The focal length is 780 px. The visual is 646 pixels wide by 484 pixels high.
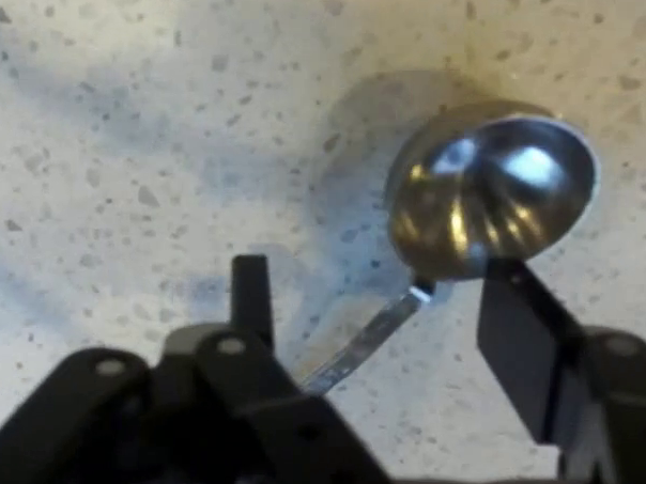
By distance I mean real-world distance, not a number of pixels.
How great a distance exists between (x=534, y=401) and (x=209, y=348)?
6.0cm

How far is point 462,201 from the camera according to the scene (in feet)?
0.539

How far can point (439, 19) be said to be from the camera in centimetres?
16.1

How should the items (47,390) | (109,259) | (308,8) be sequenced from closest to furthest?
(47,390), (308,8), (109,259)

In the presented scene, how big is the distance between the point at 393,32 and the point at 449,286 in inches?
2.50

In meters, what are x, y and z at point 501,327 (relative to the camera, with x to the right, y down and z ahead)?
(0.035, 0.017, 0.162)

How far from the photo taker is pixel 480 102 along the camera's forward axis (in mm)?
169

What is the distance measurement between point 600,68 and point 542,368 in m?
0.067

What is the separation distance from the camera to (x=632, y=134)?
0.178 meters

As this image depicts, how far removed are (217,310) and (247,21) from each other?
0.070 meters

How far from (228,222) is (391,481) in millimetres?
97

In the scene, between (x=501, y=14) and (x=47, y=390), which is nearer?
(x=47, y=390)

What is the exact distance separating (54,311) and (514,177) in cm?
11.0

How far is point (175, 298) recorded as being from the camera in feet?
0.610

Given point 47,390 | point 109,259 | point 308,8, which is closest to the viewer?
point 47,390

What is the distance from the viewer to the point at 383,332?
0.196 meters

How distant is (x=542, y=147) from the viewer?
16.1 cm

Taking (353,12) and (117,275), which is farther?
(117,275)

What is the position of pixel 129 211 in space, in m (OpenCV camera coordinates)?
(-0.044, -0.007, 0.174)

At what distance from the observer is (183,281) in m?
0.184

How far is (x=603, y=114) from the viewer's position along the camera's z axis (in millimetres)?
175

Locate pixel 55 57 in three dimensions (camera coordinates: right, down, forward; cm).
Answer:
(-5.5, -3.8, 15.6)

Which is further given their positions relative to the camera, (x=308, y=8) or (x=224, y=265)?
(x=224, y=265)
